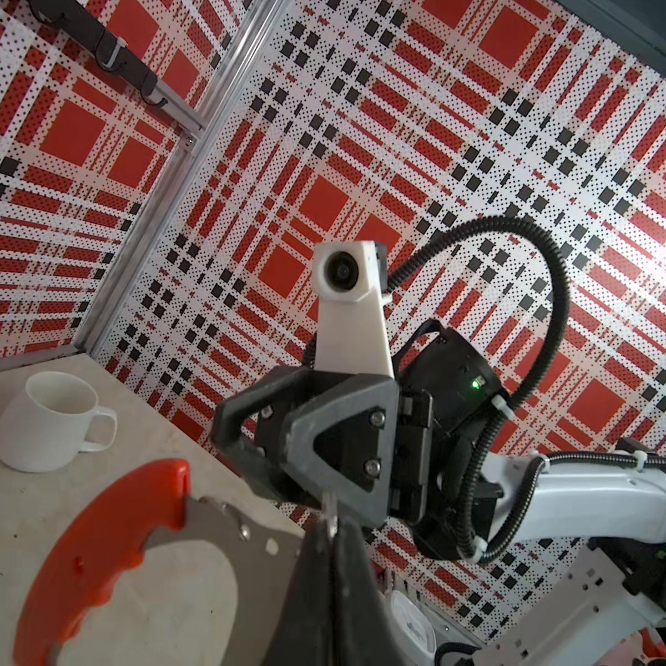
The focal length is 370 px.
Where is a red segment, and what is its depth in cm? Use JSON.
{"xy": [506, 40], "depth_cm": 61.3}
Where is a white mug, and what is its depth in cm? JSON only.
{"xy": [40, 428], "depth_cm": 43.8}
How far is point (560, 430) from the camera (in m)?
0.67
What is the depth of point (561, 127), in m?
0.62
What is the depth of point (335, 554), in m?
0.08
